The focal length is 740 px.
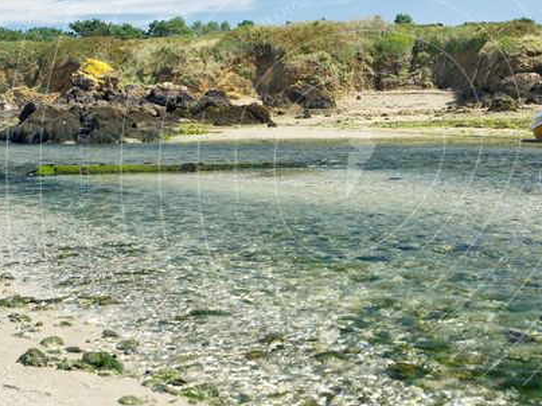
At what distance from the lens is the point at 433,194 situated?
29207mm

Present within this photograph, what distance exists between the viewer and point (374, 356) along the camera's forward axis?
1085 cm

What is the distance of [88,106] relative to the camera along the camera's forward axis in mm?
77272

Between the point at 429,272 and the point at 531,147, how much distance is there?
38.0 meters

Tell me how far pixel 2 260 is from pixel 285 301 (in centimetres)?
827

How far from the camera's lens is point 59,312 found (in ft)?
45.8

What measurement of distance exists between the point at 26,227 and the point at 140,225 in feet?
11.5

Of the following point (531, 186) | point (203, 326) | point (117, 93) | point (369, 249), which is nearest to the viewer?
point (203, 326)

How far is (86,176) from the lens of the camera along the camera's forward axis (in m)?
40.1

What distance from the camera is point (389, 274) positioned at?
16085 millimetres

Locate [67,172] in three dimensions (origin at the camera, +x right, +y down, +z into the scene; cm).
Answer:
(-1099, -166, 4210)

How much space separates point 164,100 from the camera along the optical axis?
7999 centimetres

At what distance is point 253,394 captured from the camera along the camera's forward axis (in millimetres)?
9727

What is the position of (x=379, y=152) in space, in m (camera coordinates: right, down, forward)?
(7.68, -3.55, 51.55)

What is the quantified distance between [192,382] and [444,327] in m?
4.43

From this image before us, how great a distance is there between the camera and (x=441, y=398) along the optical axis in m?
9.23

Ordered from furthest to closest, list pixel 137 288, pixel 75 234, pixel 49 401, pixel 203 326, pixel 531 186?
pixel 531 186 > pixel 75 234 > pixel 137 288 > pixel 203 326 > pixel 49 401

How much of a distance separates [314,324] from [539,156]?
35.4 metres

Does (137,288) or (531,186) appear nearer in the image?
(137,288)

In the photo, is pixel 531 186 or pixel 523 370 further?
pixel 531 186

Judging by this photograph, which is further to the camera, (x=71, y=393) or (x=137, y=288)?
(x=137, y=288)

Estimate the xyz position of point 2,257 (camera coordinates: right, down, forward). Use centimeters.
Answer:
(-660, 135, 1928)

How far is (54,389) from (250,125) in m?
62.9
